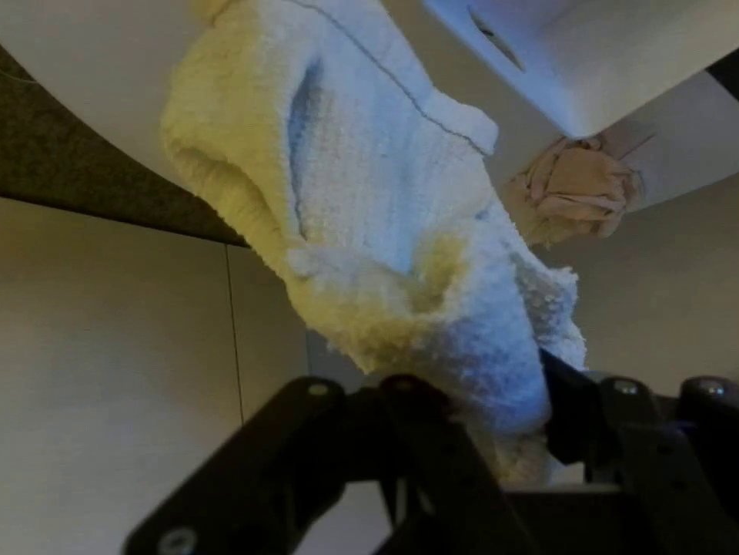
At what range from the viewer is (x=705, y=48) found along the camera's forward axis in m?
0.531

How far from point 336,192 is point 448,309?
0.050 metres

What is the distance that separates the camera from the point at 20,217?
1.835 metres

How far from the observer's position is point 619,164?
2.831ft

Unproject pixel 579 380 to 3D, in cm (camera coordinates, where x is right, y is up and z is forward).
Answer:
(5.0, -2.5, 13.5)

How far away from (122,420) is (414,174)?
5.703 ft

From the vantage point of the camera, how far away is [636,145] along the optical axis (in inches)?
34.48

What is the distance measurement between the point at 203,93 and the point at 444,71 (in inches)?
23.10

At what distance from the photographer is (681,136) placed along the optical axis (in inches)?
35.10

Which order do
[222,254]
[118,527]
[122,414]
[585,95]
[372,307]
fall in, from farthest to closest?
[222,254] → [122,414] → [118,527] → [585,95] → [372,307]

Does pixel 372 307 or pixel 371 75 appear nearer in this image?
pixel 372 307

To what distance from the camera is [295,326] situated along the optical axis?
217.9 cm

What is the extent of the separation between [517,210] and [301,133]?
0.898 m

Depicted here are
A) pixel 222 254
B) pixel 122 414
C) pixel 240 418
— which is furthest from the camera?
pixel 222 254

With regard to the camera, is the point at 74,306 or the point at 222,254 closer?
the point at 74,306

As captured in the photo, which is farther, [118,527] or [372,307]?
[118,527]

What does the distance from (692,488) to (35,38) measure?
0.659 metres

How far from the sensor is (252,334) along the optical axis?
2.058 m

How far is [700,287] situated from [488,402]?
2058mm

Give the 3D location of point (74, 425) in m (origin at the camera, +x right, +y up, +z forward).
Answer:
(-0.833, -0.417, 1.594)

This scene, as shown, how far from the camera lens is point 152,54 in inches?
23.57

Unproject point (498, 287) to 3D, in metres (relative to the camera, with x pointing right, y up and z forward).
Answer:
(0.028, -0.002, 0.122)

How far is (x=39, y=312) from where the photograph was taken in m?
1.705
